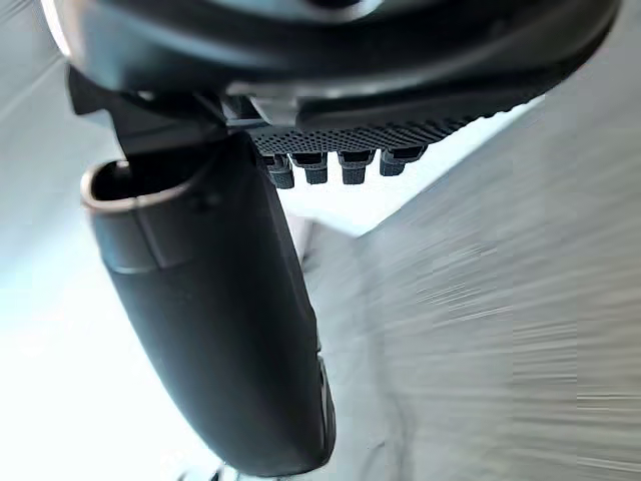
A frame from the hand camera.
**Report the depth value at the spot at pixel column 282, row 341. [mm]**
71 mm.

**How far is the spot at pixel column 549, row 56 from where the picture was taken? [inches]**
1.8 in.

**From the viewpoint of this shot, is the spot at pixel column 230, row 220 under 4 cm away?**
No.

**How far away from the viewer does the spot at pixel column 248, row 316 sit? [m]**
0.062 m.

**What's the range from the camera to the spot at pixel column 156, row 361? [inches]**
2.4 in.

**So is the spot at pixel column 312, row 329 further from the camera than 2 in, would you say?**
Yes.

